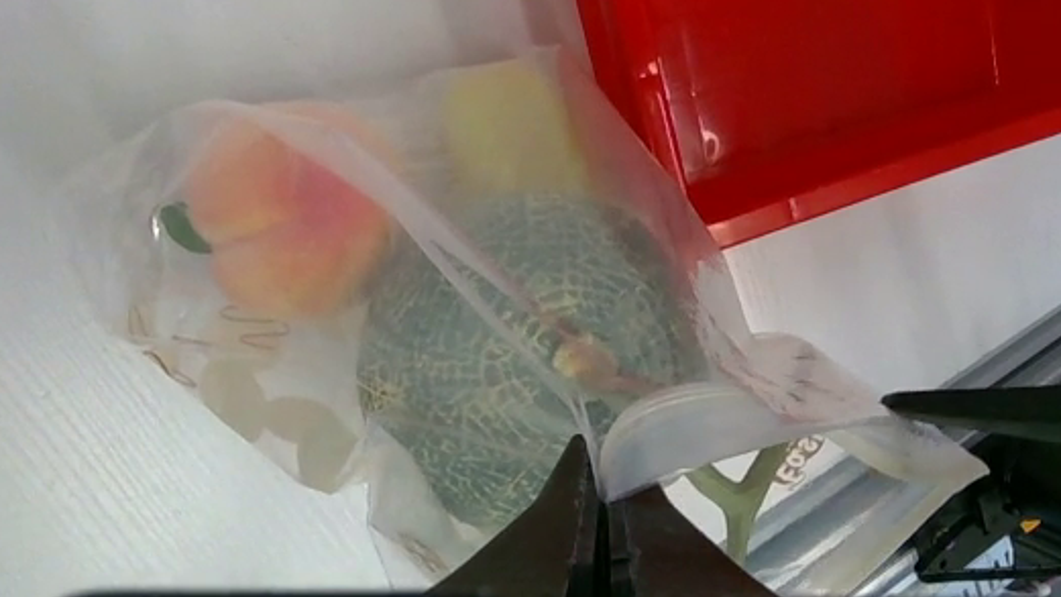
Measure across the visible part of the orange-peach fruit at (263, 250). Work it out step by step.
True size: about 6.5 cm
Edges: (232, 302), (318, 163)
Apparent size = sqrt((318 - 232)^2 + (302 - 163)^2) = 163 px
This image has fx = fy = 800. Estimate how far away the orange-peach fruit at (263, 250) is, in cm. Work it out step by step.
Depth = focal length * true size / apparent size = 800 * 6.5 / 163 = 31.9 cm
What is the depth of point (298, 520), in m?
0.362
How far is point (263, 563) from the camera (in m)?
0.360
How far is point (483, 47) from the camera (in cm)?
36.0
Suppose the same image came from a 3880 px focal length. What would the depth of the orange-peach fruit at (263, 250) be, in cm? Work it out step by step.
Depth = focal length * true size / apparent size = 3880 * 6.5 / 163 = 154.7 cm
